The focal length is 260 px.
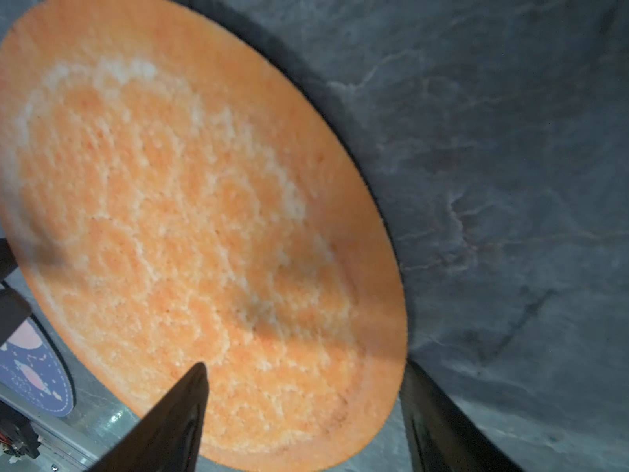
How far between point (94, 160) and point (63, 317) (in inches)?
4.56

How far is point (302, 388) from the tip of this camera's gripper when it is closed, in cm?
1.7

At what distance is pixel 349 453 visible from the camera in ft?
0.39

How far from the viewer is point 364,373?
97 mm

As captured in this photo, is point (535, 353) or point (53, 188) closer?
point (535, 353)

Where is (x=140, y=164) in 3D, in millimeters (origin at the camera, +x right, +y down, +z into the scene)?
(-62, -24, 90)

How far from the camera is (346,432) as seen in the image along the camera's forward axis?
0.372 ft

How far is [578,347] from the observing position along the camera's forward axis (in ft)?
0.25

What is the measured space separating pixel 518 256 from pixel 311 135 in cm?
6.1

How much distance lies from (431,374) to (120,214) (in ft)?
0.42

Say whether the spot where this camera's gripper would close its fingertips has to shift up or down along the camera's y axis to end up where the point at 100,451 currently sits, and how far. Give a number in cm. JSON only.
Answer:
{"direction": "down", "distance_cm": 15.7}

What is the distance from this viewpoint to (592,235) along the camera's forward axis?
0.211 ft

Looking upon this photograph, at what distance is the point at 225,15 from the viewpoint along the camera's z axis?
0.223 feet

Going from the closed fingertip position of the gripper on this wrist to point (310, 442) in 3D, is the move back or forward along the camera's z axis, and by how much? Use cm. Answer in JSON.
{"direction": "forward", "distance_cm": 2.8}

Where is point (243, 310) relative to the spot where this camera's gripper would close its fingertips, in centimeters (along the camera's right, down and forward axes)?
(-2.3, -2.2, 0.7)

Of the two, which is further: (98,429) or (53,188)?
(98,429)

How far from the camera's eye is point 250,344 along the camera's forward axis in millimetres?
109

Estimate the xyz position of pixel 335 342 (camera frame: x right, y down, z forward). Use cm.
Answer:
(0.7, 3.5, 9.5)

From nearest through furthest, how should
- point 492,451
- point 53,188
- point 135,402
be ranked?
point 492,451
point 53,188
point 135,402

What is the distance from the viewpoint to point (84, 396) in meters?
0.21

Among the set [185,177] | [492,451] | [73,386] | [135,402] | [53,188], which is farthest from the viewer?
[73,386]

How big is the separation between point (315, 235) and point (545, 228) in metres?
0.06

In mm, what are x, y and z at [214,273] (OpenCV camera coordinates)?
(-39, 13, 100)

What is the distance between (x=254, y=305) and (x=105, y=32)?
0.09 m

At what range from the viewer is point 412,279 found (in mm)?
81

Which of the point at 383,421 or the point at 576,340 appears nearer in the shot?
the point at 576,340

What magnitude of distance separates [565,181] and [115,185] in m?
0.14
